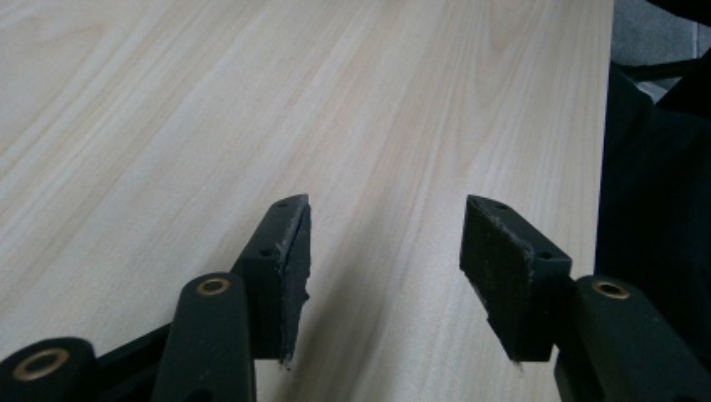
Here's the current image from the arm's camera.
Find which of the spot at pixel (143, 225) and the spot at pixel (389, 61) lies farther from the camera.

For the spot at pixel (143, 225) versus the spot at pixel (389, 61), the deeper object is the spot at pixel (389, 61).

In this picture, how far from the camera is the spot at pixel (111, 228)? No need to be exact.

Judging by eye, the spot at pixel (111, 228) is 12cm from the camera.

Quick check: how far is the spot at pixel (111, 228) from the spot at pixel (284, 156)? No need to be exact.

The 3D distance between the spot at pixel (111, 228) and the spot at pixel (284, 156) comes to 7cm.

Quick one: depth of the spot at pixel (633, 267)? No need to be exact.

The distance from the camera to the spot at pixel (633, 267) is 23cm.

